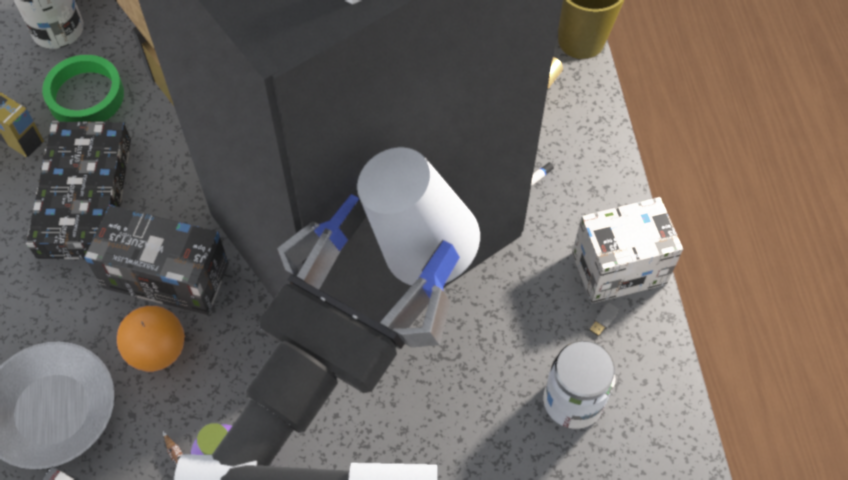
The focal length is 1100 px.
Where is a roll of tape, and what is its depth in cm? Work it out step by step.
Location: (75, 69)
Edges: (42, 88), (123, 88)
Span in the image = 123 − 42 = 81 px
Actual span ≈ 10.0 cm
Depth = focal length × actual span / span in the image = 1100 × 10.0 / 81 = 135.8 cm
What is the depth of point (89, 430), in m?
1.162
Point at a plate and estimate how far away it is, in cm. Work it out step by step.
Location: (52, 404)
Edges: (56, 465), (57, 342)
Span in the image = √((57 − 56)² + (465 − 342)²) = 123 px
Actual span ≈ 13.8 cm
Depth = focal length × actual span / span in the image = 1100 × 13.8 / 123 = 123.4 cm
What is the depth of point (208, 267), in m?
1.199
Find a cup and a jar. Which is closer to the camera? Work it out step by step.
Cup: pixel (414, 213), depth ≈ 85.3 cm
Jar: pixel (579, 384), depth ≈ 109.8 cm
Depths: 85.3 < 109.8
Closer: cup
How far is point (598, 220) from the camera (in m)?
1.200
